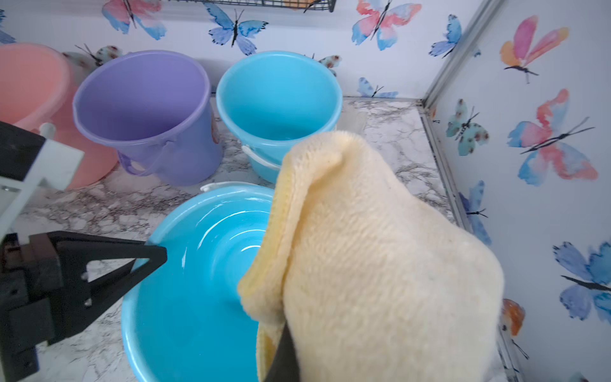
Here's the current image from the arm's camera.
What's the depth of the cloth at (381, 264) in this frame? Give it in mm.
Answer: That's 68 millimetres.
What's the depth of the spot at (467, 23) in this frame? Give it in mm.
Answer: That's 498 millimetres.
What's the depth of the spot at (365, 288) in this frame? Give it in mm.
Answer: That's 65 millimetres.
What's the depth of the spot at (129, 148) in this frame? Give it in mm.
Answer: That's 323 millimetres.
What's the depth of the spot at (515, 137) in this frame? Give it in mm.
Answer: That's 429 millimetres.
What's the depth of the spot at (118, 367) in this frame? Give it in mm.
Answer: That's 338 millimetres.
